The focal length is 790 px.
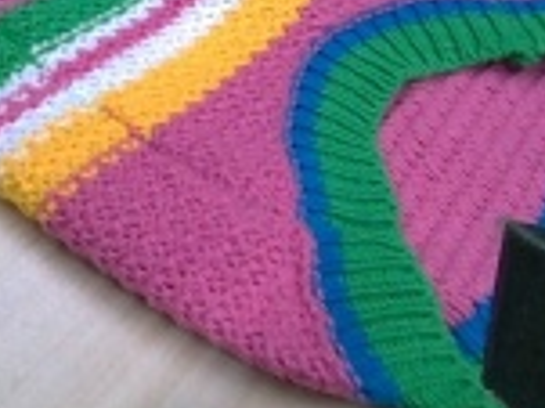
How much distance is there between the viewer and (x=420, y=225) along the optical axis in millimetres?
183

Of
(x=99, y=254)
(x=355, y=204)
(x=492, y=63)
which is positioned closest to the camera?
(x=99, y=254)

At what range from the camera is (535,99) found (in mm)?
216

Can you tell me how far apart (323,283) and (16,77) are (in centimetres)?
8.1

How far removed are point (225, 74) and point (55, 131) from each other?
4.6cm

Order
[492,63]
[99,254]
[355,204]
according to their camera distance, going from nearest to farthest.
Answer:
[99,254]
[355,204]
[492,63]

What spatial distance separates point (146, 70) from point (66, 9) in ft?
0.08

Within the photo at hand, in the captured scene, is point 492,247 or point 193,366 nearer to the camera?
point 193,366

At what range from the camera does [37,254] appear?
0.16 metres

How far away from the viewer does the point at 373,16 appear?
0.21 metres

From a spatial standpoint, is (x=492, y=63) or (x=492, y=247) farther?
(x=492, y=63)

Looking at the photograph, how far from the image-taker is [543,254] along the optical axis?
9.4cm

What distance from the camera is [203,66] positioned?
0.617 ft

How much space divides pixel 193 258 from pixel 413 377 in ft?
0.15

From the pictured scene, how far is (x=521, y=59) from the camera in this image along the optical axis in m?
0.22

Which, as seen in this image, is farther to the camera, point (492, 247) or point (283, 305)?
point (492, 247)

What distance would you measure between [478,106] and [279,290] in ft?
0.28

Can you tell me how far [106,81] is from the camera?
176mm

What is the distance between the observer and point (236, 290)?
0.15 meters

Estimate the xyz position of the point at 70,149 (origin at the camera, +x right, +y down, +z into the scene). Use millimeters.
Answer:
(-43, -11, 161)

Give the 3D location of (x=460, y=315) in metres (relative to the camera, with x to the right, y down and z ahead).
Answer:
(0.038, 0.023, 0.167)

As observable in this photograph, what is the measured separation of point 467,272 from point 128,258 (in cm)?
7.3

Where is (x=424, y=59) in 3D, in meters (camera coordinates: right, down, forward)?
(0.038, -0.037, 0.210)
